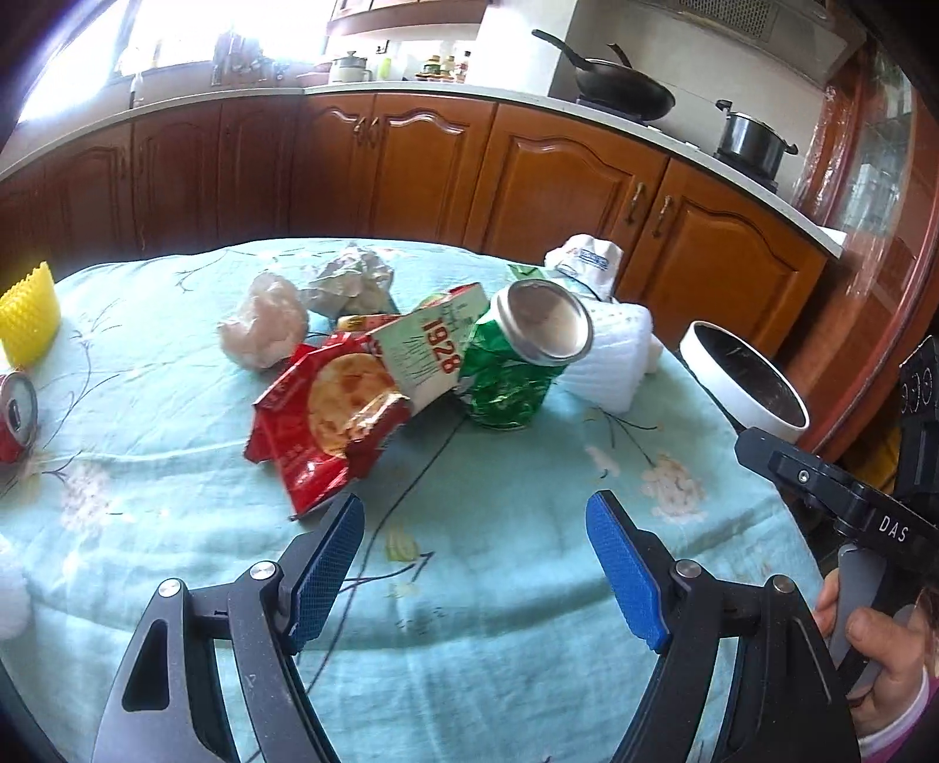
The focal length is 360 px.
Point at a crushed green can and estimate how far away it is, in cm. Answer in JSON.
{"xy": [517, 358], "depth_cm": 19.4}
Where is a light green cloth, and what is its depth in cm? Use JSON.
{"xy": [470, 587], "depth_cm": 15.7}
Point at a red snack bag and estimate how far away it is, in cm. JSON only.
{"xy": [329, 417], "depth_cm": 17.3}
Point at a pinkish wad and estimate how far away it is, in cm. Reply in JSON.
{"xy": [264, 323], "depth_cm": 21.3}
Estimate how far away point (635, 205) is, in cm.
70.9
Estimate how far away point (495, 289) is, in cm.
38.8
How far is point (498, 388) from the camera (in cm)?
21.1
